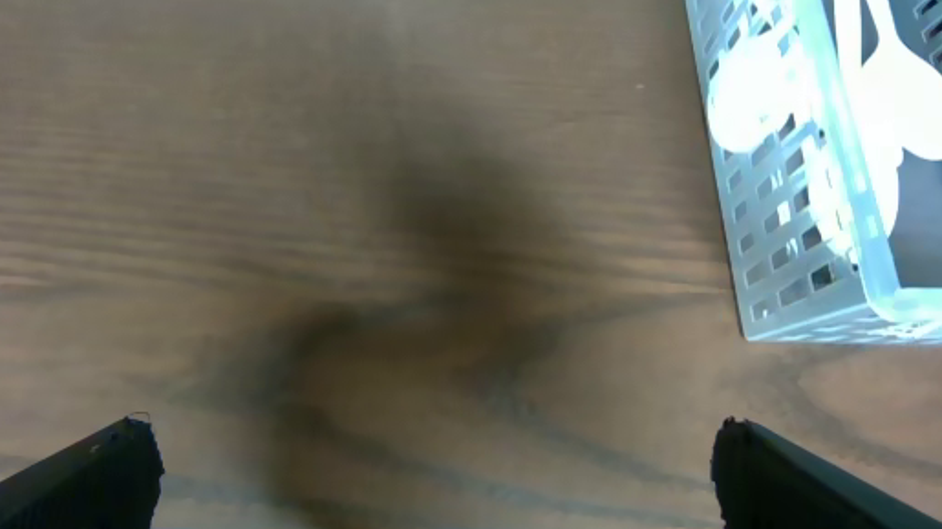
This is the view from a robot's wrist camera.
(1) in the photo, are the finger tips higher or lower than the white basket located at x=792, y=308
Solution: lower
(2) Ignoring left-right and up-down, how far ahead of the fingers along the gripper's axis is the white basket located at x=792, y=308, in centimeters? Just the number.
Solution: 10.1
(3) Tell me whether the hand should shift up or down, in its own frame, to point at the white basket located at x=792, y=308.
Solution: down
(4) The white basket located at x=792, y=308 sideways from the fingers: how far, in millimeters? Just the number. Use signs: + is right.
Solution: 124
